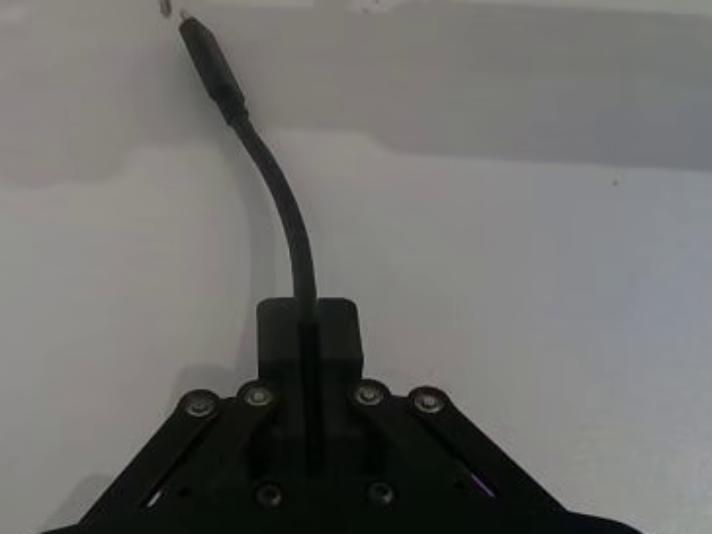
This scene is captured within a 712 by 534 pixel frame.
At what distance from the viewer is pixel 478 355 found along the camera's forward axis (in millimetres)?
194

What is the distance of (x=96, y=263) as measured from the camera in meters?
0.207

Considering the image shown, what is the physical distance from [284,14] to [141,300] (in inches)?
4.44

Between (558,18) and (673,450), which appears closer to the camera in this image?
(673,450)

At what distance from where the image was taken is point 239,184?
8.67 inches

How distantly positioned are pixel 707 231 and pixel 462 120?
0.073 m

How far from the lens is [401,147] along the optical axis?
8.95 inches

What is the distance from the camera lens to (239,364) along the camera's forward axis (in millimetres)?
192

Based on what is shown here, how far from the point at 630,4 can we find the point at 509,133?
7.1 centimetres

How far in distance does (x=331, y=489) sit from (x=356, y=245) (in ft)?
0.334

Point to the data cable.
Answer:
(290, 212)

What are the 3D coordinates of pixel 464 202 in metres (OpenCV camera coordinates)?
(0.030, -0.018, 0.218)

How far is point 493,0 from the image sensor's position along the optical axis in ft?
0.855

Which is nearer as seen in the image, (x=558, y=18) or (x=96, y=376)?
(x=96, y=376)

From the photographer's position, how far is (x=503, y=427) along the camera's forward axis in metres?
0.185

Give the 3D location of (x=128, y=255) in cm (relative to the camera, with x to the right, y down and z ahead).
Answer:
(-6.3, -0.3, 20.8)

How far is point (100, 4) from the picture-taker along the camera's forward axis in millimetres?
257
